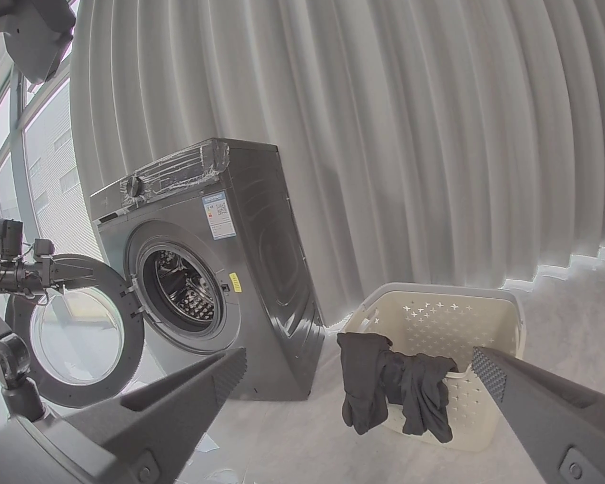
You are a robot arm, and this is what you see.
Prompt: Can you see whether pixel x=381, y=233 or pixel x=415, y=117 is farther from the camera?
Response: pixel x=381, y=233

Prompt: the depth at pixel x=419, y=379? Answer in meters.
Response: 0.373

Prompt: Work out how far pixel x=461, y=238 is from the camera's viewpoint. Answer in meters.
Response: 0.867

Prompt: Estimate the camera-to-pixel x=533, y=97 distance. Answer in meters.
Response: 0.614

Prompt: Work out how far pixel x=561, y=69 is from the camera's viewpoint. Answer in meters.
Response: 0.508

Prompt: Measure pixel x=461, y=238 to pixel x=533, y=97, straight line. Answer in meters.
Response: 0.688

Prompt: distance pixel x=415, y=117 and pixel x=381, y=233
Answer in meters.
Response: 0.496

